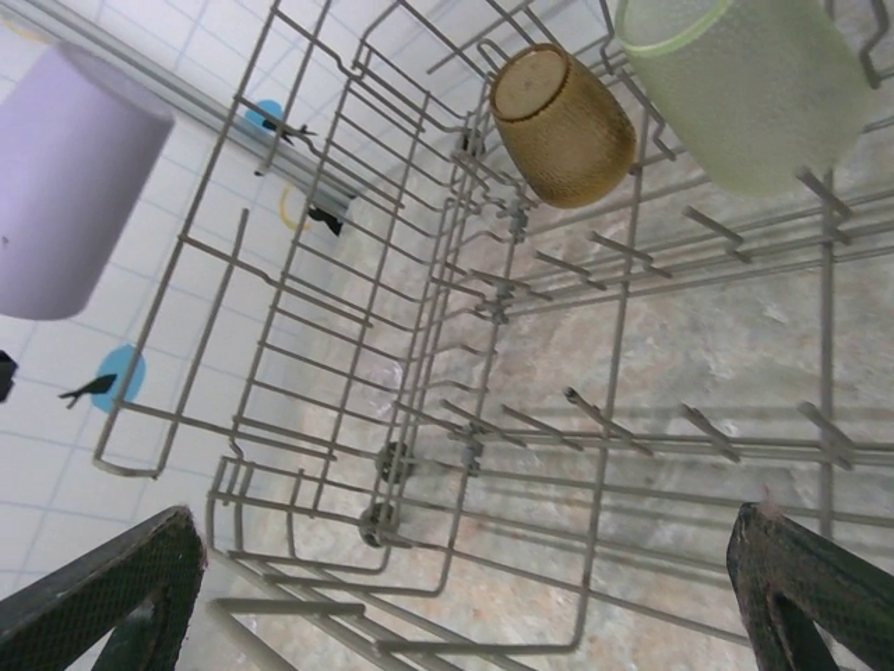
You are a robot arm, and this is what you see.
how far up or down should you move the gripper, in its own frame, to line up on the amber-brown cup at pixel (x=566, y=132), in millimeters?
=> Up 42 millimeters.
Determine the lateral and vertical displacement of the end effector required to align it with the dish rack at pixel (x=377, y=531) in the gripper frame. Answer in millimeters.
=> Left 64 millimeters; down 255 millimeters.
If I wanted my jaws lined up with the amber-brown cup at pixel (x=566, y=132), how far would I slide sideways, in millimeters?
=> Right 58 millimeters.
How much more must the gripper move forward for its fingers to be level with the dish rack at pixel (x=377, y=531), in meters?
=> 0.249 meters.
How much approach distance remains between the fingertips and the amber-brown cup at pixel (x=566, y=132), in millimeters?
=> 251 millimeters.
